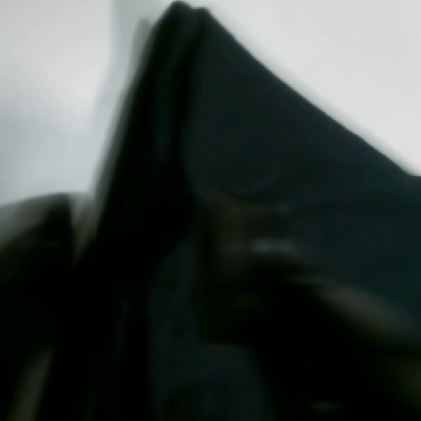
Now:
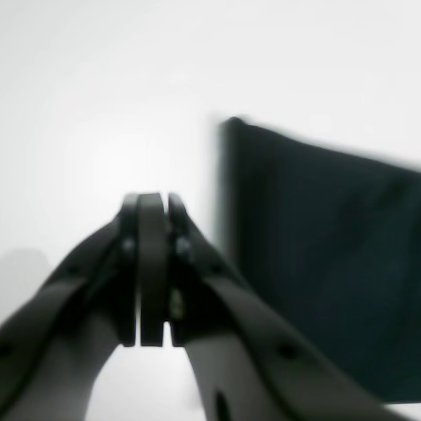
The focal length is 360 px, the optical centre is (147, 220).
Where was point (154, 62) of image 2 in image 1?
[345, 69]
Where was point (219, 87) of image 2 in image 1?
[396, 117]
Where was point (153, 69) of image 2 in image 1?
[343, 77]
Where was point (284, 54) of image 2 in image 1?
out of view
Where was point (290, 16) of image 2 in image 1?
out of view
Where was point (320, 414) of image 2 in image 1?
on the gripper
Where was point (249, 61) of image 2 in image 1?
out of view
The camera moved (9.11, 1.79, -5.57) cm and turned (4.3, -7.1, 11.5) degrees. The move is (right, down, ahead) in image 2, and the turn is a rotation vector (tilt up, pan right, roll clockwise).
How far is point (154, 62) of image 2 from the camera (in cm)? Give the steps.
Same point in image 1: (345, 69)
Lens distortion: small
With the camera's turn undone = (345, 69) rotated by (-4.3, 7.1, -11.5) degrees = (365, 48)
Disparity in x = 365 − 154 = 211 px
Pixels from centre = 365 − 147 = 218 px
Depth = (focal length × move right − pixels from centre × move ahead) ÷ disparity = (360 × 9.11 − 218 × (-5.57)) ÷ 211 = (3279.6 − (-1214.26)) ÷ 211 = 4493.86 ÷ 211 = 21.3 cm
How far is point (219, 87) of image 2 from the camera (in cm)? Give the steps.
Same point in image 1: (396, 117)
Lens distortion: small
With the camera's turn undone = (396, 117) rotated by (-4.3, 7.1, -11.5) degrees = (435, 82)
Disparity in x = 435 − 219 = 216 px
Pixels from centre = 435 − 147 = 288 px
Depth = (focal length × move right − pixels from centre × move ahead) ÷ disparity = (360 × 9.11 − 288 × (-5.57)) ÷ 216 = (3279.6 − (-1604.16)) ÷ 216 = 4883.76 ÷ 216 = 22.6 cm
